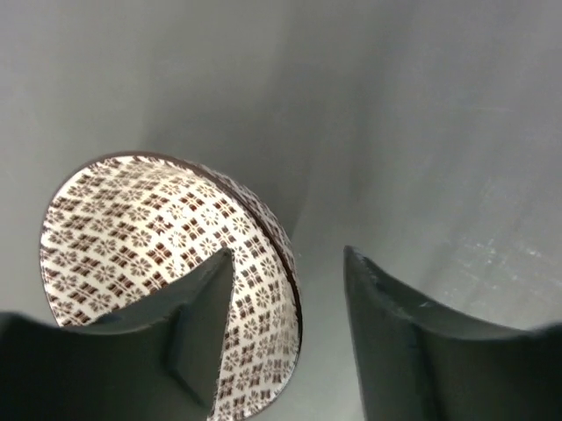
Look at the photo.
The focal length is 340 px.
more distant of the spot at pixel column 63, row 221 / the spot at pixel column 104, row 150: the spot at pixel column 104, row 150
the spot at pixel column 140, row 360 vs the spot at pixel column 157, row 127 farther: the spot at pixel column 157, row 127
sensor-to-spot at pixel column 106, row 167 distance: 14.7 cm
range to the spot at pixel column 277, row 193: 16.9 cm
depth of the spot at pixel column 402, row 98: 14.1 cm
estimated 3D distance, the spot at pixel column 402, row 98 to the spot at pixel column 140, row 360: 13.2 cm
